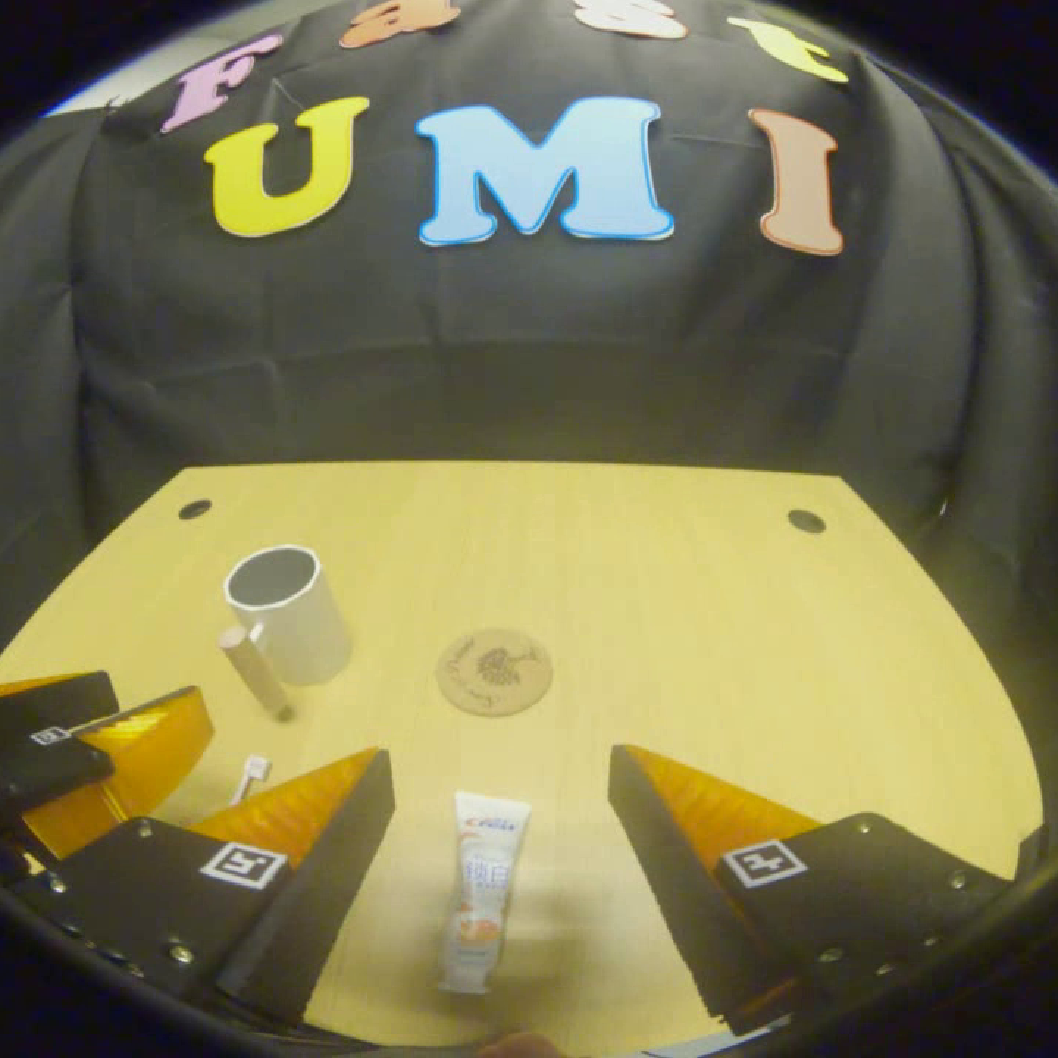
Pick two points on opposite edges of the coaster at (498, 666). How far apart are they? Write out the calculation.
True size ~ 8.5 cm
Edges: (437, 673), (551, 673)
Size in pixels = 551 - 437 = 114 px
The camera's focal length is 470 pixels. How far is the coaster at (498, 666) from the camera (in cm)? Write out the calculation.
Distance = focal length * true size / size in pixels = 470 * 8.5 / 114 = 35.0 cm
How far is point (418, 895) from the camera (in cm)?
19.0
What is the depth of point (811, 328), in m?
0.508
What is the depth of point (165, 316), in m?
0.600
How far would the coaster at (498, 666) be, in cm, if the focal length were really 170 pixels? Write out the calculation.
Distance = focal length * true size / size in pixels = 170 * 8.5 / 114 = 12.7 cm
